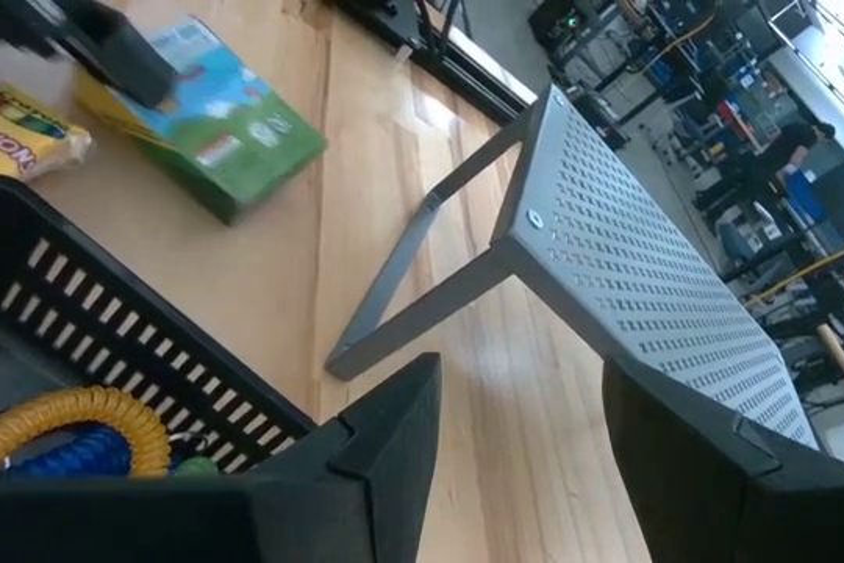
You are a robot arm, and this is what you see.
Which one, up or down in the camera frame, makes the tool point straight at the packet seen at [38, 143]? Reply in plain English.
To point straight at the packet seen at [38, 143], the robot's hand shifts in its camera picture up.
Is the packet seen at [38, 143] located on the left relative to the gripper in this image? Answer yes or no.
Yes
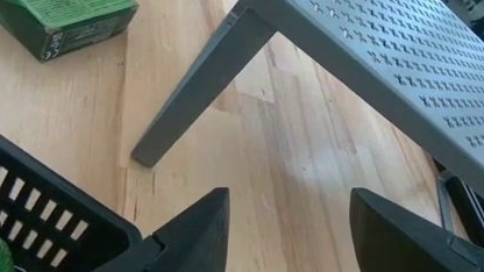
Which one, up or down in the camera frame, makes the tool point straight at the yellow-green crayon box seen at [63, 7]? Reply in plain English.
To point straight at the yellow-green crayon box, the robot's hand shifts in its camera picture up.
Is the grey perforated riser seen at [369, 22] located on the left relative to the gripper in this image? Answer yes or no.
No
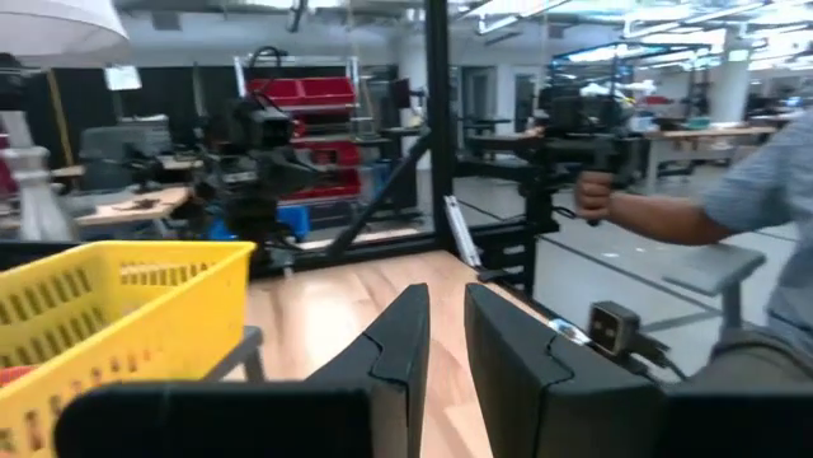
Which one, up or down in the camera frame, makes the tool point straight at the basket seen at [108, 309]? Reply in plain English.
To point straight at the basket seen at [108, 309], the robot's hand shifts in its camera picture down.
Is the basket seen at [108, 309] located on the left relative to the gripper in this image? Answer yes or no.
Yes
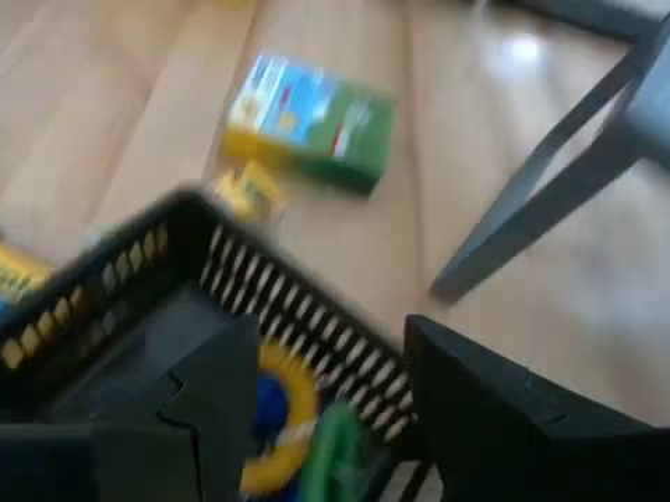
Is the basket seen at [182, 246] located on the left relative to the gripper in this image? Answer yes or no.
Yes
